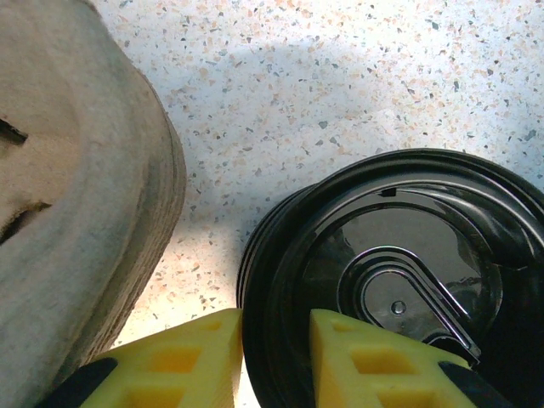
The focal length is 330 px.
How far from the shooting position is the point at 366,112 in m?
0.159

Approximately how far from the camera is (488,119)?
6.52 inches

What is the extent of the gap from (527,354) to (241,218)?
110 mm

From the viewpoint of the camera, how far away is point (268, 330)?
0.092 metres

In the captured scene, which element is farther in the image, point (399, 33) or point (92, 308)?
point (399, 33)

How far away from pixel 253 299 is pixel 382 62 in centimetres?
13.3

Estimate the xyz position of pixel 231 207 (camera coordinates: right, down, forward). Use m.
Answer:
(-0.018, 0.002, 0.150)

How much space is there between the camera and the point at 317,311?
0.280 ft

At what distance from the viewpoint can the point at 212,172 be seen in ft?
0.493

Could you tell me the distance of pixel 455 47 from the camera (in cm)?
16.5

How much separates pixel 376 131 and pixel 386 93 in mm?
20

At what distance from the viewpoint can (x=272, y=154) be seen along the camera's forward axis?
153 millimetres

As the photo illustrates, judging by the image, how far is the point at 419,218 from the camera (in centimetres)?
10.2

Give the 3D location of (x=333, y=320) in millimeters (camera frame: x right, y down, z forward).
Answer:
(15, 28, 80)

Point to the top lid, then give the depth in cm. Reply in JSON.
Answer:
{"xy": [399, 256], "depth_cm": 10.5}

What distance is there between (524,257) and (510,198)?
0.066 ft

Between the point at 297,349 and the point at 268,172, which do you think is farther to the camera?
the point at 268,172

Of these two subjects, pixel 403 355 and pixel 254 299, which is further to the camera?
pixel 254 299
